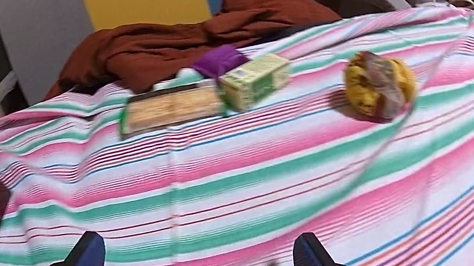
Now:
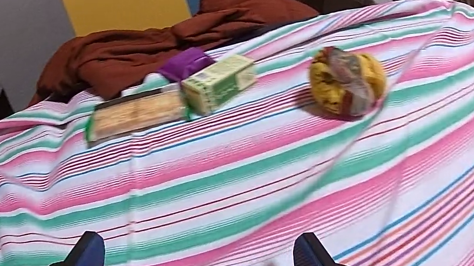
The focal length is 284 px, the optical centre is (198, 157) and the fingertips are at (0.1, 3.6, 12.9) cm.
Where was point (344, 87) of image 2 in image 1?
[378, 91]
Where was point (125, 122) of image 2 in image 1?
[161, 115]
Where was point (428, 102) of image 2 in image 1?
[451, 108]
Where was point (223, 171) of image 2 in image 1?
[265, 167]
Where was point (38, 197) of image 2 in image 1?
[67, 189]
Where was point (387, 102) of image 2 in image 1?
[416, 106]
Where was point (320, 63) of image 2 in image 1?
[356, 66]
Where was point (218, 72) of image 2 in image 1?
[256, 70]
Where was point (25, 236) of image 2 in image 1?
[57, 229]
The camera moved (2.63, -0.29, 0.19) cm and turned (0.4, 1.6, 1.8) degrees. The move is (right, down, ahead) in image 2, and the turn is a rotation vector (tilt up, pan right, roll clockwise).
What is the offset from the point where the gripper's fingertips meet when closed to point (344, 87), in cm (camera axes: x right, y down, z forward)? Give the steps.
In image 1: (378, 91)
Lens distortion: too large to triangulate
Depth by eye ≈ 20.2 cm
Right of the camera ≈ 11.8 cm
Down from the camera ≈ -5.6 cm
From the fingertips = (right, down, depth) - fingertips = (11.8, -5.6, 20.2) - (0.1, 3.6, 12.9) = (11.7, -9.2, 7.3) cm
Between the fingers? no
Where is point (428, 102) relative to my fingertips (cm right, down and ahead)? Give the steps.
In image 1: (451, 108)
Lens distortion: too large to triangulate
Depth by eye ≈ 19.5 cm
Right of the camera ≈ 21.4 cm
Down from the camera ≈ -5.1 cm
From the fingertips = (right, down, depth) - fingertips = (21.4, -5.1, 19.5) - (0.1, 3.6, 12.9) = (21.3, -8.7, 6.6) cm
Between the fingers? no
